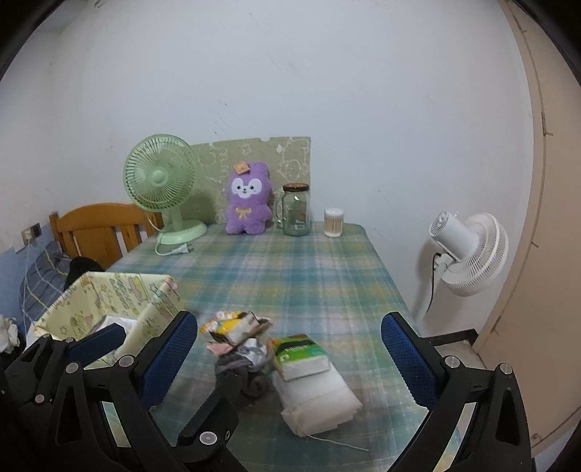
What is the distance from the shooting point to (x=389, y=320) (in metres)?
0.101

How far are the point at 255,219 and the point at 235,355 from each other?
464mm

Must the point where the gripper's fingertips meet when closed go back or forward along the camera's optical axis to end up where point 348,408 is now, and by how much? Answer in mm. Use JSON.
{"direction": "forward", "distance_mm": 44}

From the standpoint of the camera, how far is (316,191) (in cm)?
69.5

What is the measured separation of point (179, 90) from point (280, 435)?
2.962 feet

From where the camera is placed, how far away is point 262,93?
56.4 cm

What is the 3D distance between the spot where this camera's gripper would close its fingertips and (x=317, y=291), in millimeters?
280

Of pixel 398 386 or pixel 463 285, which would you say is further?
pixel 463 285

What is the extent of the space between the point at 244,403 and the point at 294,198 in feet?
1.661

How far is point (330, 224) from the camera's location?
24.17 inches

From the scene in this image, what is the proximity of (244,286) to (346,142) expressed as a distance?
520mm

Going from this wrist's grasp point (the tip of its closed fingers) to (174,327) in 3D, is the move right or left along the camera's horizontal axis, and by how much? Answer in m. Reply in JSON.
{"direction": "left", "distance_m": 0.054}

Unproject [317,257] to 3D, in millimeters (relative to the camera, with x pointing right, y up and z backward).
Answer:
(65, -19, -514)

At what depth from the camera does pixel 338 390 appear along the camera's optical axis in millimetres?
198

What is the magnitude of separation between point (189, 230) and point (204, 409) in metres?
0.647

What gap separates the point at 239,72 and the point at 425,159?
26.58 inches

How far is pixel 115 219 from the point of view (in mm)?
741

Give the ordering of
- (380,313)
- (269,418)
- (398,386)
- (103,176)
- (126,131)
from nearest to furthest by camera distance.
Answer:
(269,418)
(398,386)
(380,313)
(126,131)
(103,176)

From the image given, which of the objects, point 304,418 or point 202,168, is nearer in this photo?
point 304,418

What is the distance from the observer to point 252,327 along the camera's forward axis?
0.908 ft

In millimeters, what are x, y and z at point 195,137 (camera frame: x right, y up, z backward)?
(-309, 372, -631)

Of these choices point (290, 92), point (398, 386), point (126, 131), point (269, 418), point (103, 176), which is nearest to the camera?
point (269, 418)

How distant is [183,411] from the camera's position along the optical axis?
18.4cm

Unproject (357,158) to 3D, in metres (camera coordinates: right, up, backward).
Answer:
(0.215, 0.285, -0.639)

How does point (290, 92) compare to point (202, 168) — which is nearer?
point (290, 92)

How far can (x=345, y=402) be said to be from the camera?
18.1cm

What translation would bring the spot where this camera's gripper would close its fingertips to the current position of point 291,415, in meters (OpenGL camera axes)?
(0.002, -0.120, -0.040)
